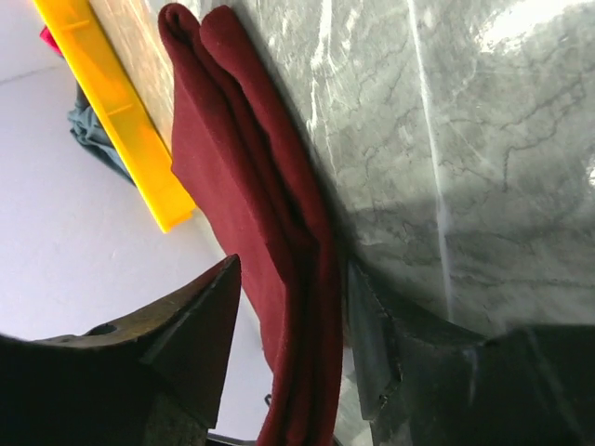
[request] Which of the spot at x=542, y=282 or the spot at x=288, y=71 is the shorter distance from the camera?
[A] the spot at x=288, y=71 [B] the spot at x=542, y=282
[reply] [B] the spot at x=542, y=282
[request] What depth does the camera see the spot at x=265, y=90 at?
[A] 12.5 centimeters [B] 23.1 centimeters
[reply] [A] 12.5 centimeters
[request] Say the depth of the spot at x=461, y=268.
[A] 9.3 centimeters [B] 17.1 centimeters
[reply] [A] 9.3 centimeters
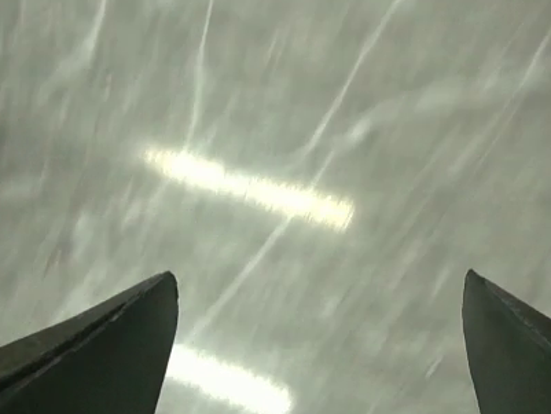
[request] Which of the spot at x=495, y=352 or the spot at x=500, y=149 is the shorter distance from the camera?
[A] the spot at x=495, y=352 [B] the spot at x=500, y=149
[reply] [A] the spot at x=495, y=352
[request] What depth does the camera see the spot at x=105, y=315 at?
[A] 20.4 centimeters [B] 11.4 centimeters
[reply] [B] 11.4 centimeters
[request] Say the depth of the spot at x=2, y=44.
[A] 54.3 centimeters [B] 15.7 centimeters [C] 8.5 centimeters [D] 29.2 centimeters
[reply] [A] 54.3 centimeters
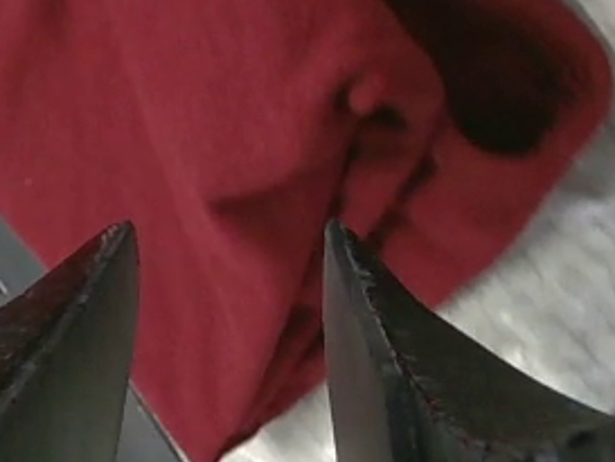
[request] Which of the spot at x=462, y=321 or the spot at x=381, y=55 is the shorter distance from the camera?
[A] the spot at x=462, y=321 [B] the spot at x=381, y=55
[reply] [B] the spot at x=381, y=55
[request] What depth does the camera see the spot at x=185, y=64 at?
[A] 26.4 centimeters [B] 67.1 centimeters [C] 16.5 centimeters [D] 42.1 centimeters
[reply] [C] 16.5 centimeters
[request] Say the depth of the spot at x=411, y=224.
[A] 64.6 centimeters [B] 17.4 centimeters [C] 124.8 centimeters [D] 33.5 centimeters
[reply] [B] 17.4 centimeters
